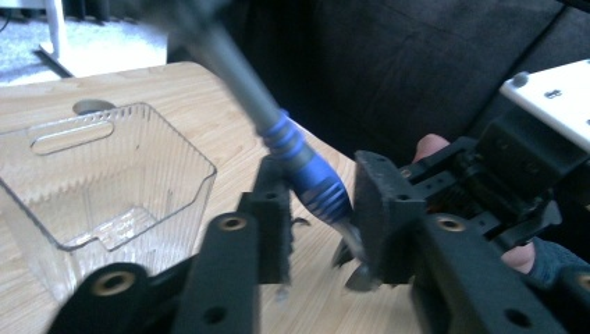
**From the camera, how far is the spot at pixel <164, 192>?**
roughly 27.6cm

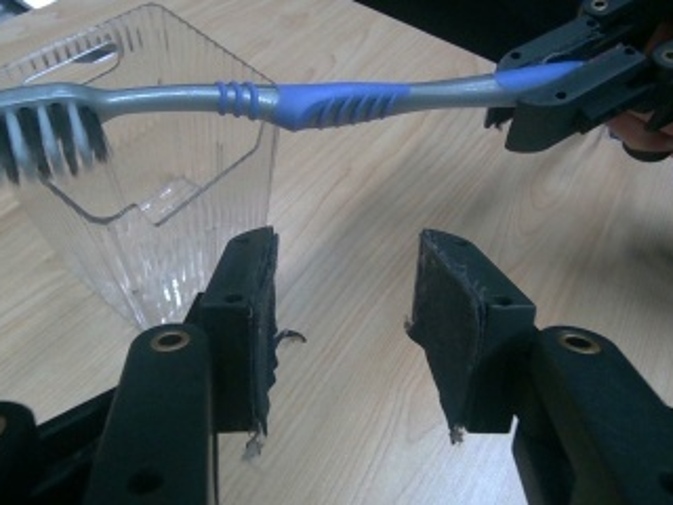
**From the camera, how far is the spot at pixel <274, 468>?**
roughly 21.6cm

